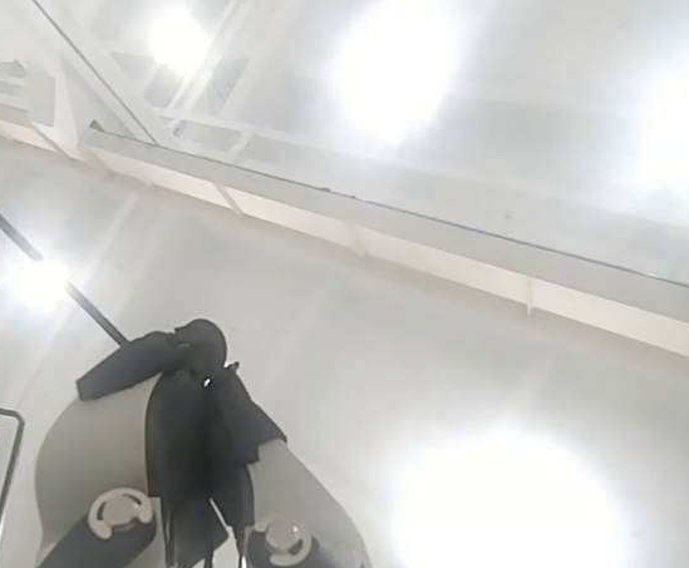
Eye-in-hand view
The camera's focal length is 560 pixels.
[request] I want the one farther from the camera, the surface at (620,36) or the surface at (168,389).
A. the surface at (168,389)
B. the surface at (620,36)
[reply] B
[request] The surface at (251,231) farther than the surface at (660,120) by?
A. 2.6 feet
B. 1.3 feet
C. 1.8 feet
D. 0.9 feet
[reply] A
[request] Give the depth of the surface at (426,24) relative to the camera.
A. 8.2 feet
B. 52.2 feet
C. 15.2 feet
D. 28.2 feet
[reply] C
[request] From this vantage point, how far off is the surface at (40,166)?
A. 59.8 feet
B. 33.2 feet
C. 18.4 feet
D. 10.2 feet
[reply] C
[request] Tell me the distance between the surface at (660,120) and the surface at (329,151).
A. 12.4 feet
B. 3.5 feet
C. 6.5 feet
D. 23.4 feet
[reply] C
